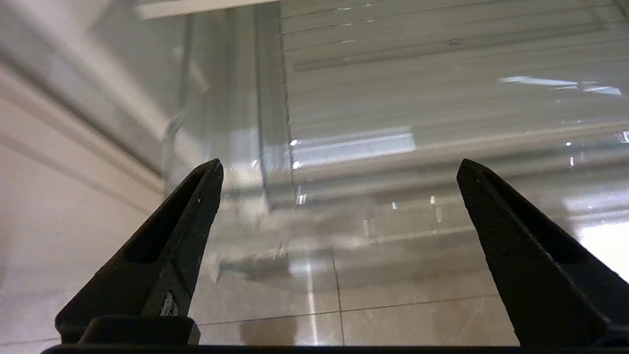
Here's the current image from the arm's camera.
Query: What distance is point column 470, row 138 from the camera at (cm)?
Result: 29.7 cm.
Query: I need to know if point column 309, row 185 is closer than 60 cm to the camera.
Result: Yes.
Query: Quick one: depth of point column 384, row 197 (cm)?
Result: 32.7 cm.
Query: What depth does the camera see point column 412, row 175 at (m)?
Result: 0.319 m.
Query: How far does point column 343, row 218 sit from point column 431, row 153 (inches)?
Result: 4.2 in.
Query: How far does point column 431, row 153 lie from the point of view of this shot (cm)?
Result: 30.4 cm.
